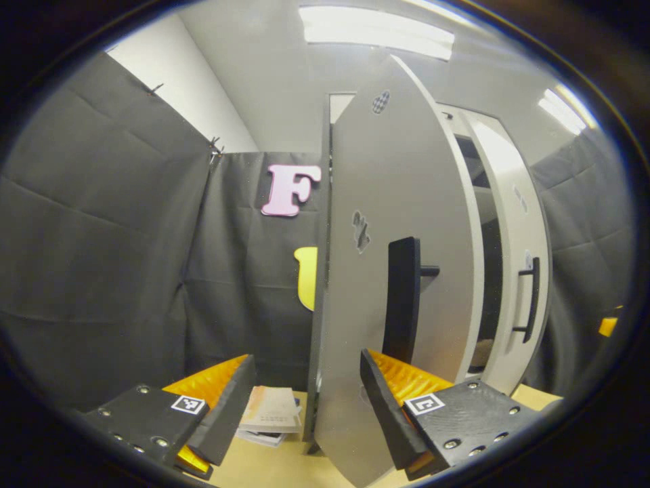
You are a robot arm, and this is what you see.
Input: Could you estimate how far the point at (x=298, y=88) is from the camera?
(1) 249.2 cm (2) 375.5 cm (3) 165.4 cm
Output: (3)
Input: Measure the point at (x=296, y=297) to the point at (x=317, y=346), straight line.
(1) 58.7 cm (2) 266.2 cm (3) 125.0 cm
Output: (1)
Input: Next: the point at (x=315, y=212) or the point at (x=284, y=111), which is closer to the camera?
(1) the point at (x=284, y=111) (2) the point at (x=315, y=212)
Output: (2)
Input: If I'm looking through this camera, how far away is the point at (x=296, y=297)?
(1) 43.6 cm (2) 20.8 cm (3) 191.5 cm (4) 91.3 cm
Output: (4)
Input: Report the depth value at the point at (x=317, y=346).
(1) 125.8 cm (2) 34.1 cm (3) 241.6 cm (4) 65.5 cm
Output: (2)
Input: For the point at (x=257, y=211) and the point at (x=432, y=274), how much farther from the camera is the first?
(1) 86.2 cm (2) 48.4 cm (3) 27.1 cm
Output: (1)
